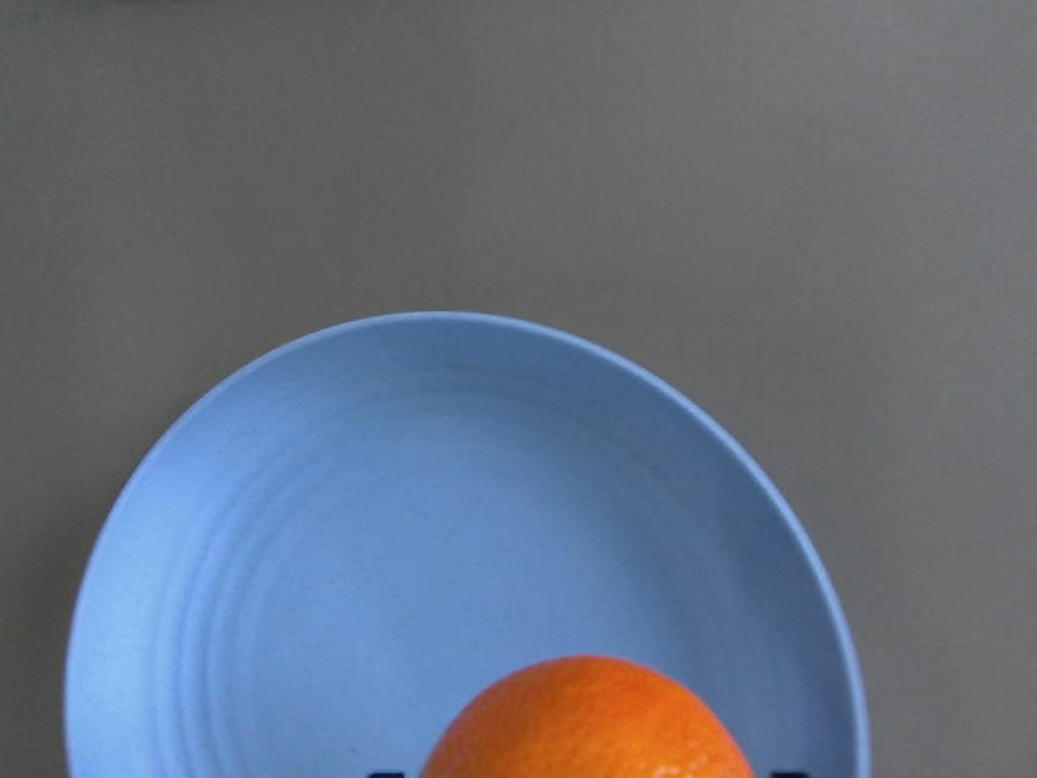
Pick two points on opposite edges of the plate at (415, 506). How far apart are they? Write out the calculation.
True span ≈ 20.5 cm
Edges: (96, 545), (809, 545)
Span in pixels = 809 − 96 = 713 px
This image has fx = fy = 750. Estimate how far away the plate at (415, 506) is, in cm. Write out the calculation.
Depth = focal length × true span / span in pixels = 750 × 20.5 / 713 = 21.6 cm
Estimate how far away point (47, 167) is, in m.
0.273
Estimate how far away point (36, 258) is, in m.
0.272
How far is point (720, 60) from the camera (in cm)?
23.4
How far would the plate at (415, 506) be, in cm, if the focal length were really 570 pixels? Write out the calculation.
Depth = focal length × true span / span in pixels = 570 × 20.5 / 713 = 16.4 cm
